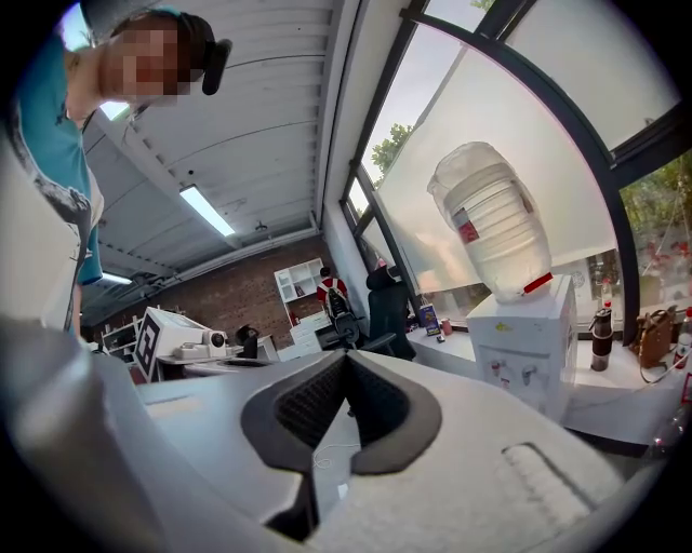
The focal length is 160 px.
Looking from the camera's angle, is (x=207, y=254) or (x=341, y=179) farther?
(x=207, y=254)

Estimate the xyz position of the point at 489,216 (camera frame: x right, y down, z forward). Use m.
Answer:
(0.365, -0.144, 0.328)

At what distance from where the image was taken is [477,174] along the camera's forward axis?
1.055 ft

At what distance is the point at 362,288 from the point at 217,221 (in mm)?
2338

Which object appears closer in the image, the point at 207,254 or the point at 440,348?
the point at 440,348

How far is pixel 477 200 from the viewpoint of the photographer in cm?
34.1

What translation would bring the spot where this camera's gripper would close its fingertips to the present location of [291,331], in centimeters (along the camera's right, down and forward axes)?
(-95.1, 96.3, 255.6)

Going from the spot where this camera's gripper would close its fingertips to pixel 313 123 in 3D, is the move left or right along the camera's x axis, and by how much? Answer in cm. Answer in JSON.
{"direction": "left", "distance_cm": 35.6}

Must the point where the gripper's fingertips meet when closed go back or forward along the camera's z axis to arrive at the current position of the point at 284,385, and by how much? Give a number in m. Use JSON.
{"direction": "back", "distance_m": 0.050}

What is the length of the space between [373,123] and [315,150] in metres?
0.834

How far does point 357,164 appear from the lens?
5.917 feet

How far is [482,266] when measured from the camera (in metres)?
0.392

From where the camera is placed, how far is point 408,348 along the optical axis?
1073 mm

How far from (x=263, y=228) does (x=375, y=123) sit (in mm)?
2161

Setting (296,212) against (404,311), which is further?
(296,212)

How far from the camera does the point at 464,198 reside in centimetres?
37.0

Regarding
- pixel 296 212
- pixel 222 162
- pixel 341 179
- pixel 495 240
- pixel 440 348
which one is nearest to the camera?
pixel 495 240

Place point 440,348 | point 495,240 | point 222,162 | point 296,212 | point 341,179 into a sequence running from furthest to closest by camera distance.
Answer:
point 296,212
point 341,179
point 222,162
point 440,348
point 495,240

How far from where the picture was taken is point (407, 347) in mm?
1078

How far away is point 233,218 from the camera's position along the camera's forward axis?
2350 mm

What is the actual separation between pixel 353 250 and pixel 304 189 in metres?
1.278

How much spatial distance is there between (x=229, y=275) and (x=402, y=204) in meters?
3.504

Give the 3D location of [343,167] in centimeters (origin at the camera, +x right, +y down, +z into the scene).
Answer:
(-4.5, -139.4, 195.5)

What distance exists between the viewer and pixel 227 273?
304.7 centimetres

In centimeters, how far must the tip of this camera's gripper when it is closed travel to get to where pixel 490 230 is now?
47.1

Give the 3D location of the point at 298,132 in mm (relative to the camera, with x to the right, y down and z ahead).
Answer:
(-523, -1543, 1428)

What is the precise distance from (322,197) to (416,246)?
1888 mm
